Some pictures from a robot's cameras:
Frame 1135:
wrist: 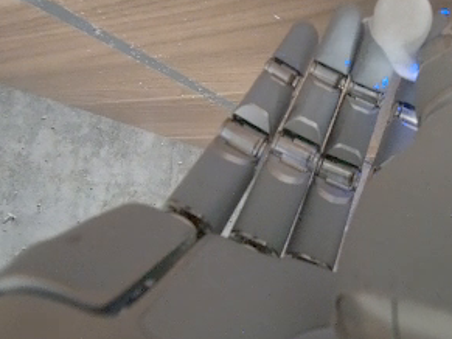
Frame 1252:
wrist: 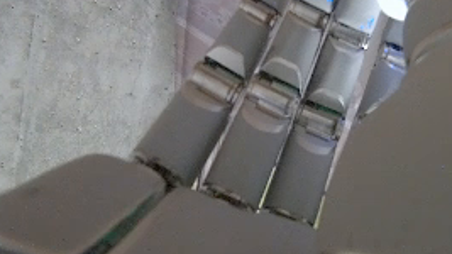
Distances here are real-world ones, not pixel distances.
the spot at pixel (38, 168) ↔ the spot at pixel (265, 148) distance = 0.55 m.
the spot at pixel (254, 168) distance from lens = 0.10 m.
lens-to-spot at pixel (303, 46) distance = 0.12 m.
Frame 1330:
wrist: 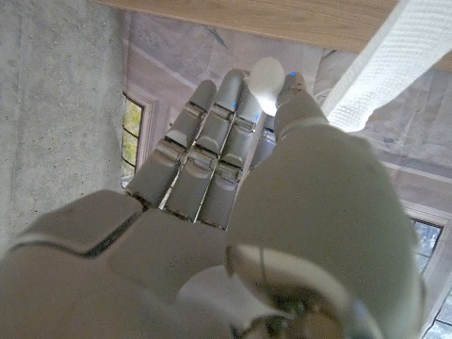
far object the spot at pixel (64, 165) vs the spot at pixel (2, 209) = The spot at pixel (64, 165).
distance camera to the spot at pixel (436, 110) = 0.47 m.
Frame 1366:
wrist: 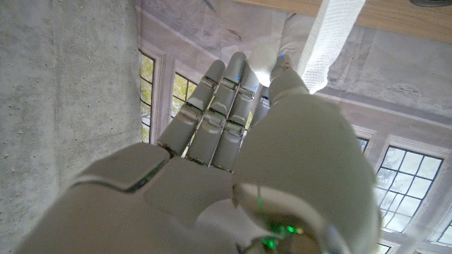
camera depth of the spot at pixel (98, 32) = 0.51 m.
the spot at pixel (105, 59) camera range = 0.55 m.
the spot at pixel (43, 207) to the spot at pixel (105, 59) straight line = 0.46 m.
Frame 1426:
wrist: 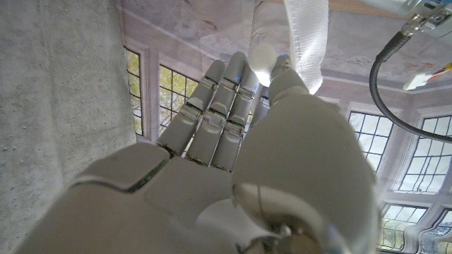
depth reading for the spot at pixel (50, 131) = 0.48 m.
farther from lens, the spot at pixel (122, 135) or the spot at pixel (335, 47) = The spot at pixel (122, 135).
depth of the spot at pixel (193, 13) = 0.55 m.
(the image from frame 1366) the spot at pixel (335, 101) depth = 0.49 m.
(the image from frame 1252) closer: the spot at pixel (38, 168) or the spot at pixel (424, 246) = The spot at pixel (424, 246).
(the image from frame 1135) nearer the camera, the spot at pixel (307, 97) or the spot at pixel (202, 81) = The spot at pixel (307, 97).
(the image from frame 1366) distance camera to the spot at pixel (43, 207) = 0.46 m.
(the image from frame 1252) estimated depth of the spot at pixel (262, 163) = 0.10 m.
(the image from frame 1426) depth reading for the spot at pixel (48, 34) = 0.45 m.
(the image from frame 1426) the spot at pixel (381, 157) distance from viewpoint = 0.61 m.
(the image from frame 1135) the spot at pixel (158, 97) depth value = 0.43 m.
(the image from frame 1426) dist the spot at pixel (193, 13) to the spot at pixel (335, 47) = 0.51 m.
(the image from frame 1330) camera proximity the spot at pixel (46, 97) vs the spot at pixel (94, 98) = The spot at pixel (46, 97).
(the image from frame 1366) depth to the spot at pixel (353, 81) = 0.48 m.
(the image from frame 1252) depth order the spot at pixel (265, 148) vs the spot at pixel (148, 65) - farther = The spot at pixel (148, 65).
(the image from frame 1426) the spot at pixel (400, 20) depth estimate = 0.54 m.
